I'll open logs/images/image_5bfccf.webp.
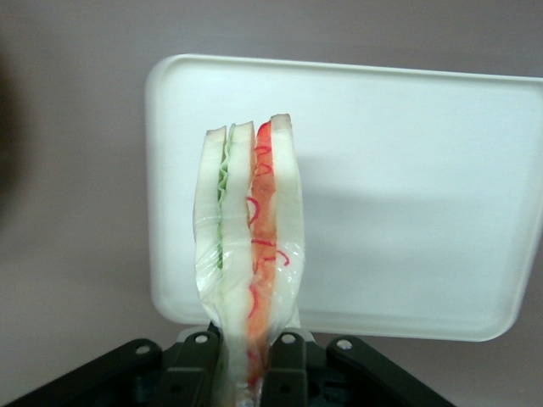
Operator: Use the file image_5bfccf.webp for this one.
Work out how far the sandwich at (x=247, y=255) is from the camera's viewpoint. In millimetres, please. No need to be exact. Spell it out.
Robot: One hundred twenty-seven millimetres
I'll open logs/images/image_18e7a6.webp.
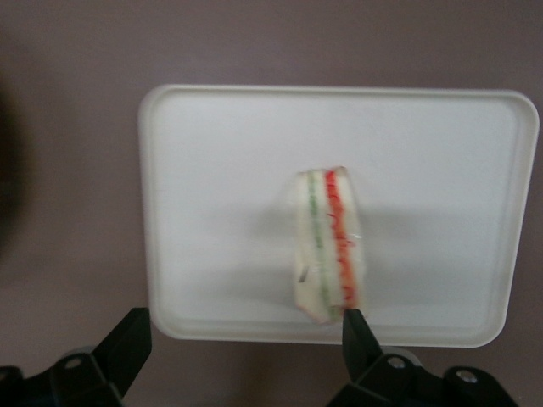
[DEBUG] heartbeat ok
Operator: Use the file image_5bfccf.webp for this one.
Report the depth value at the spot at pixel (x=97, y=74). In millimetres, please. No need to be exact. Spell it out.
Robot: Three hundred four millimetres
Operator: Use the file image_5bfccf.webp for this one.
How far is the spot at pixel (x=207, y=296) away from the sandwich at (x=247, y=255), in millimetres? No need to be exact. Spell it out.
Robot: Twenty-two millimetres
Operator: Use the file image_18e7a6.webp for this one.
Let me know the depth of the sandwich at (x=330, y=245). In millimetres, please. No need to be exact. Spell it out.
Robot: Three hundred ten millimetres
